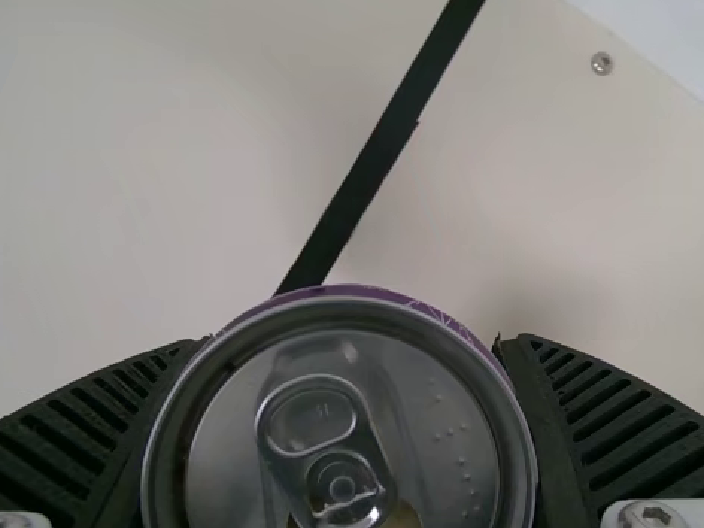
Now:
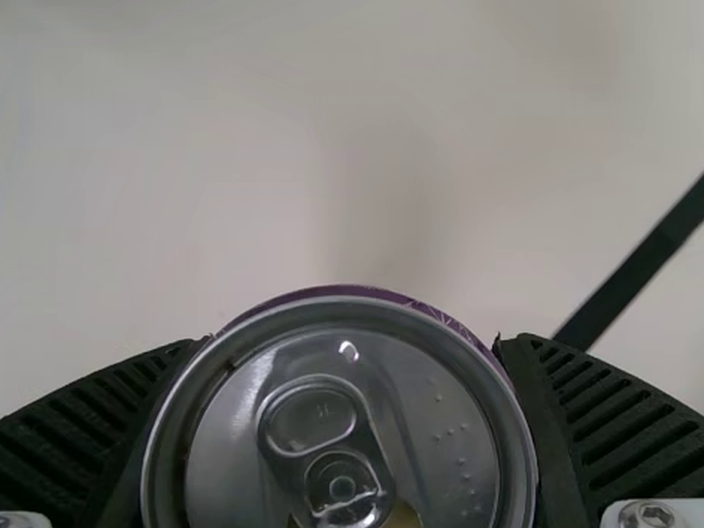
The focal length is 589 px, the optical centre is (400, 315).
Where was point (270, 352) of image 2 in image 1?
moved
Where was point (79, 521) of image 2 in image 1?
on the gripper
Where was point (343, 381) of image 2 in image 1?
moved
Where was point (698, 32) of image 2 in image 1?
[324, 9]
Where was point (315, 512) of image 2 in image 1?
moved
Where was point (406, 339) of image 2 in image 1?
moved
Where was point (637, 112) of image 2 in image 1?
[278, 104]
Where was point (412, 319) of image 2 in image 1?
moved
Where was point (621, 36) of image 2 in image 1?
[244, 32]
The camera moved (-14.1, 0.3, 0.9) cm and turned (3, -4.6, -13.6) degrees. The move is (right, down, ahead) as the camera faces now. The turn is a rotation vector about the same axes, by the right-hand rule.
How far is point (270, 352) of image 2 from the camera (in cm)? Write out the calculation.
In image 1: it moved, so can't triangulate
Estimated depth ≈ 8.6 cm
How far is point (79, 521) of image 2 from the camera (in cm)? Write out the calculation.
In image 1: it moves with the camera, so can't triangulate
Estimated depth ≈ 7.3 cm
